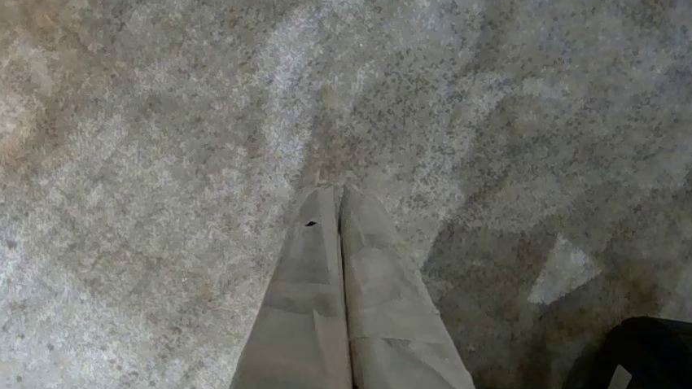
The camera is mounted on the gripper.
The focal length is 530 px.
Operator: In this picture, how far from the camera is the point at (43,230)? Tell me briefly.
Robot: About 17.9 inches.
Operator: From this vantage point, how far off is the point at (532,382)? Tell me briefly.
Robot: About 20.8 inches from the camera.
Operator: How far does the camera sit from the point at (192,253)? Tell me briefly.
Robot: 18.6 inches, roughly.
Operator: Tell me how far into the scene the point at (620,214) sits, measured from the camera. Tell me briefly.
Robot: The point at (620,214) sits about 19.7 inches away.
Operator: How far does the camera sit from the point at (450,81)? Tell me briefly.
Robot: The point at (450,81) sits about 18.3 inches away.
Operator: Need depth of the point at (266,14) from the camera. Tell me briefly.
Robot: Depth: 17.3 inches.
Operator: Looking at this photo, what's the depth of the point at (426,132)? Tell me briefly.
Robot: I'd say 18.6 inches.
